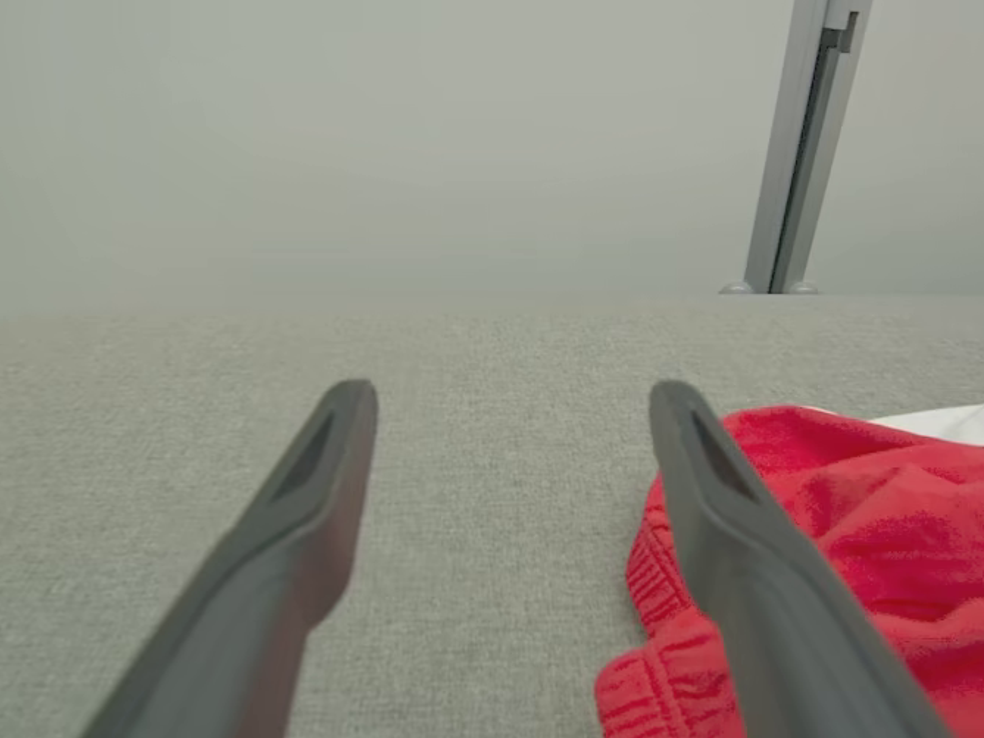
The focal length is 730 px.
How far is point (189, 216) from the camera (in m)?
0.72
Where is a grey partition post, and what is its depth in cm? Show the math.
Pixel: (812, 88)
Endpoints: (784, 59), (853, 72)
Apparent size = √((853 − 784)² + (72 − 59)²) = 70 px
True size ≈ 6.7 cm
Distance = focal length × true size ÷ apparent size = 730 × 6.7 ÷ 70 = 69.9 cm
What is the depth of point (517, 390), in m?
0.34
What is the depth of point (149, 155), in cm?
68.8
